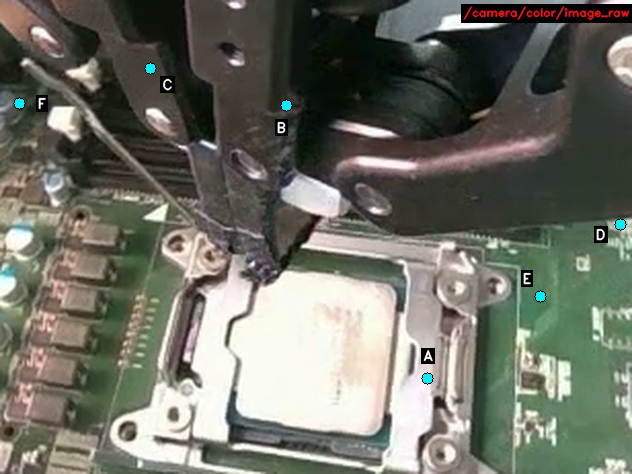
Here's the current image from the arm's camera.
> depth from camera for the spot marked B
It's roughly 10.0 cm from the lens.
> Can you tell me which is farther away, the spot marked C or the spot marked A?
I think the spot marked A.
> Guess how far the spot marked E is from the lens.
Depth: 23.6 cm.
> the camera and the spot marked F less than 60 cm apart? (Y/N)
Y
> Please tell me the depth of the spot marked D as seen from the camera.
Somewhere near 24.7 cm.
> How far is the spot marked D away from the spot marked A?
approx 8.0 cm
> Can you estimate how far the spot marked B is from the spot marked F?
Somewhere around 19.6 cm.
